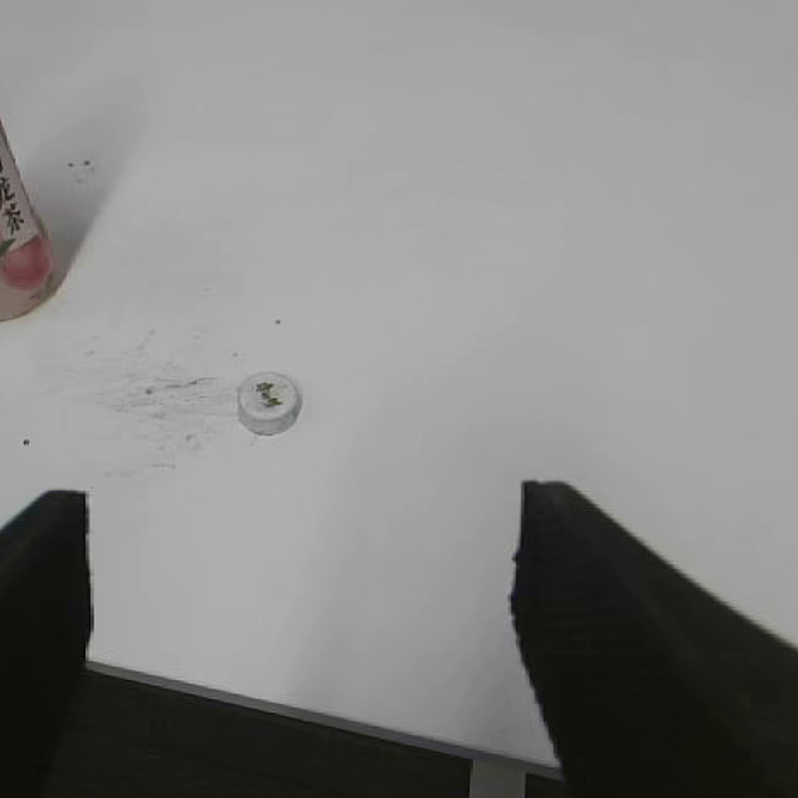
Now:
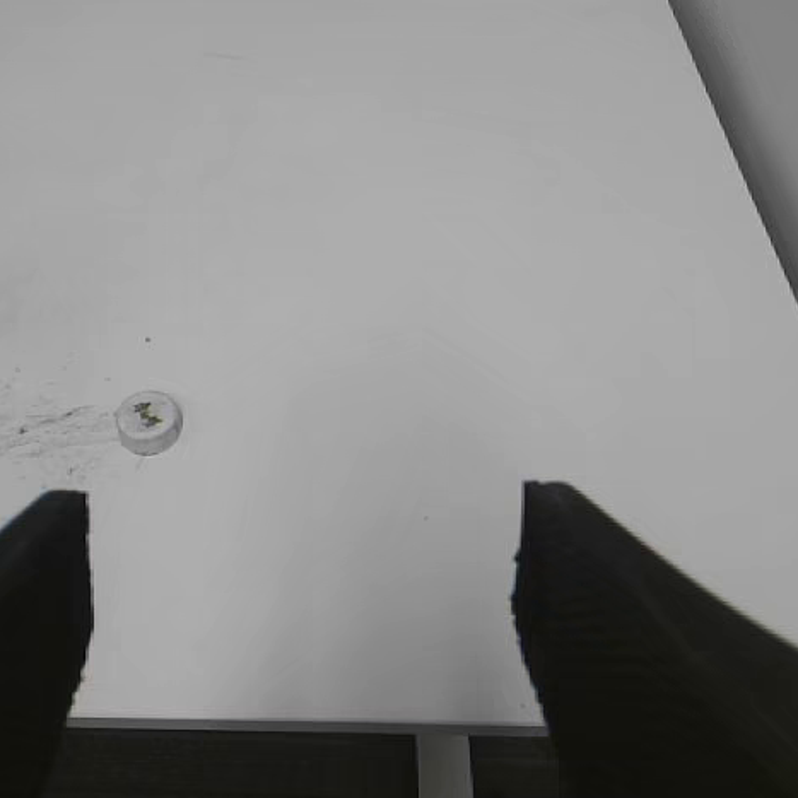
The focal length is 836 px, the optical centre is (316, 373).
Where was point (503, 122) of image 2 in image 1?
[674, 150]
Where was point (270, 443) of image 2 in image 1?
[384, 443]
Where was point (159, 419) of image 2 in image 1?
[279, 401]
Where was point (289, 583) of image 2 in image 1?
[383, 586]
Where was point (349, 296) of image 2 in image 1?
[485, 308]
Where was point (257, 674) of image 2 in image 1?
[339, 670]
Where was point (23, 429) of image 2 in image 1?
[149, 390]
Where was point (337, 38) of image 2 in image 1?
[511, 45]
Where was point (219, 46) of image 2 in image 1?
[390, 41]
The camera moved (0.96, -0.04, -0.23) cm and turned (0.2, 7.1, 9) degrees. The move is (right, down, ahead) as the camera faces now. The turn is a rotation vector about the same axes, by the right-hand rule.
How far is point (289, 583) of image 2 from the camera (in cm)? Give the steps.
Same point in image 1: (383, 586)
Lens distortion: small
Corrected for the turn = (383, 586) rotated by (-0.2, -7.1, -9) degrees = (312, 583)
Disparity in x = 312 - 289 = 23 px
Pixels from centre = 312 - 316 = -4 px
Depth = (focal length * move right - pixels from centre * move ahead) / disparity = (836 * 0.96 - (-4) * (-0.23)) / 23 = (802.56 - 0.92) / 23 = 801.64 / 23 = 34.9 cm
